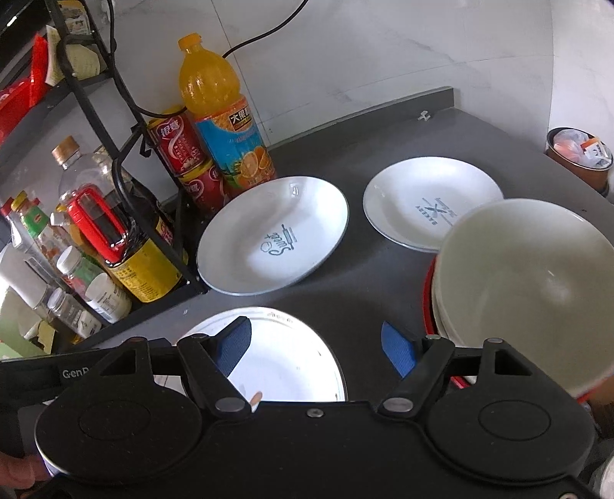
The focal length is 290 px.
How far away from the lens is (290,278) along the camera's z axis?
320 millimetres

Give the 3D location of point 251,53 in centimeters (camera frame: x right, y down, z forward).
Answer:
(-10.1, -31.2, 35.7)

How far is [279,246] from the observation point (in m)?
0.362

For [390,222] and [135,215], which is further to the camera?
[390,222]

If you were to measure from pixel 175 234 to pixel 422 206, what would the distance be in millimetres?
320

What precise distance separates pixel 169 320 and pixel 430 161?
41.2cm

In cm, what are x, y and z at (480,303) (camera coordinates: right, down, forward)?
(12.5, 3.7, 19.1)

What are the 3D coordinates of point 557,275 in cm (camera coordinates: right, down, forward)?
(19.3, 1.7, 16.8)

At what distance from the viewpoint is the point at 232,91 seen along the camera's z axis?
0.323 metres

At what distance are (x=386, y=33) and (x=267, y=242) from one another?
1.405ft

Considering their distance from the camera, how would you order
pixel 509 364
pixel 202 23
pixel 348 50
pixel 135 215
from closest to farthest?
pixel 509 364, pixel 135 215, pixel 202 23, pixel 348 50

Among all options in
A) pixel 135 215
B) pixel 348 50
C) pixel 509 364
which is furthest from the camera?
pixel 348 50

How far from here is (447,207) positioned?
0.325m

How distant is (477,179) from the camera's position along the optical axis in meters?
0.314

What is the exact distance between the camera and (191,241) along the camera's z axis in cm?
40.8

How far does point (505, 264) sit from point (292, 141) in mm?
395

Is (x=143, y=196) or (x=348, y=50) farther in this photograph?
(x=348, y=50)

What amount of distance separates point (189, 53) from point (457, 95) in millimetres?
554

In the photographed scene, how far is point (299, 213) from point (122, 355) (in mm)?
337

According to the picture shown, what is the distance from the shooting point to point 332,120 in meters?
0.481

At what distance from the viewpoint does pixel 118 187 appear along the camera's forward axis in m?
0.230

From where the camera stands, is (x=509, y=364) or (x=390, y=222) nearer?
(x=509, y=364)

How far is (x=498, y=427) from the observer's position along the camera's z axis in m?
0.042
